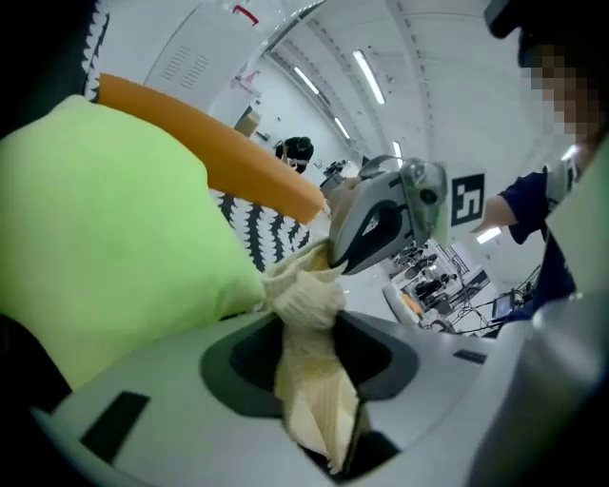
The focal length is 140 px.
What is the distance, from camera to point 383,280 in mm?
3018

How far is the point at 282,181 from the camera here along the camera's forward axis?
0.310 metres

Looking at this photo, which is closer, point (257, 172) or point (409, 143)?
point (257, 172)

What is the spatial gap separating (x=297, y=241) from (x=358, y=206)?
32.3 centimetres

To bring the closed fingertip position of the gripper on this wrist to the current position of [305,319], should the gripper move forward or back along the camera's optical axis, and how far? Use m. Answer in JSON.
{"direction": "back", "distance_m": 0.021}

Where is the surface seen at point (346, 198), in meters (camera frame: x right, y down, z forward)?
(0.038, -0.041, 0.129)

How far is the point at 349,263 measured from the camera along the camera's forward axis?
0.486 feet

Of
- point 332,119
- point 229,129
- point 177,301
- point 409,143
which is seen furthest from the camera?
point 332,119

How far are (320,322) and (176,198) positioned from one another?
139 millimetres

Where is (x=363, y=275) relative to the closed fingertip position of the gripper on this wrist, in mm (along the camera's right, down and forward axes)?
(898, 477, 2053)

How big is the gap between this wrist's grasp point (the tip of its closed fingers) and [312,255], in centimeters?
4.9

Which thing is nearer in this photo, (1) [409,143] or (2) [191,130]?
(2) [191,130]

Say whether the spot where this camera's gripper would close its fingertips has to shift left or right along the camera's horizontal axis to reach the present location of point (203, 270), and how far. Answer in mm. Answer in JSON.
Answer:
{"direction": "left", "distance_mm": 82}

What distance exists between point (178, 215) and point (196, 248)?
28 mm

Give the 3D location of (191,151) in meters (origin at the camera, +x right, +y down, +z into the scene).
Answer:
(-0.188, -0.148, 0.174)

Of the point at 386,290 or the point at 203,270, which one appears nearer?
the point at 203,270

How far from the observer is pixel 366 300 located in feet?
5.270

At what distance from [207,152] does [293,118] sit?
6419mm

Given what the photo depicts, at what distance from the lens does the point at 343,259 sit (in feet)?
0.456

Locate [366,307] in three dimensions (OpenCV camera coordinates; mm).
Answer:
(674, 741, 1468)

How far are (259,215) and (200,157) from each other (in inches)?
6.58

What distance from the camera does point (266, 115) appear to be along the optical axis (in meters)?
4.196

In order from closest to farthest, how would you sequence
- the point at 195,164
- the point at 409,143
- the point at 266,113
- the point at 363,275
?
the point at 195,164
the point at 363,275
the point at 409,143
the point at 266,113

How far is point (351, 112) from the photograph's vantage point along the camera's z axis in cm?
366.7

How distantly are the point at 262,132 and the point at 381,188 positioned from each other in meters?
6.297

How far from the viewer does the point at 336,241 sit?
5.23 inches

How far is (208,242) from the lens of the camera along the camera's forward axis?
10.3 centimetres
